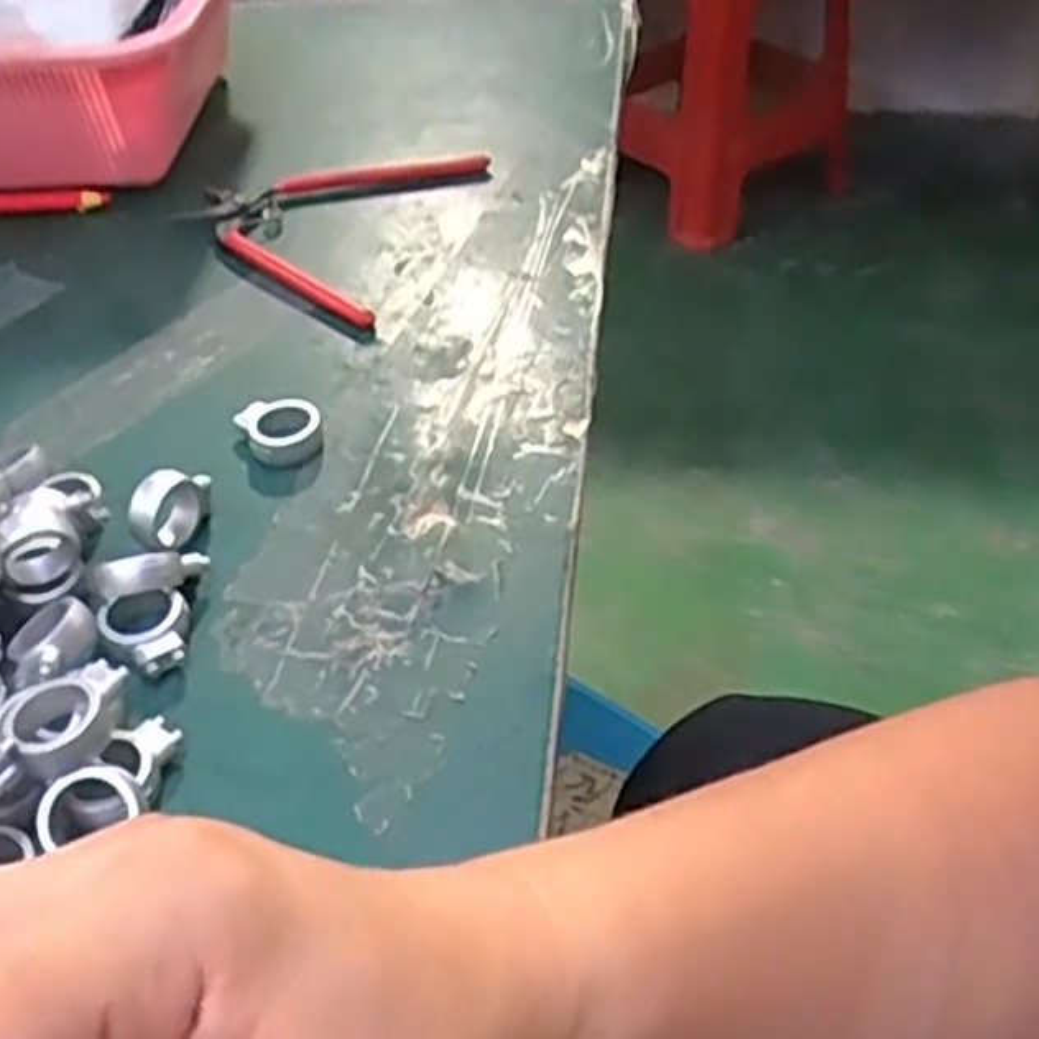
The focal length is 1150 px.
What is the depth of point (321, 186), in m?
0.516
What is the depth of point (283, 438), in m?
0.402
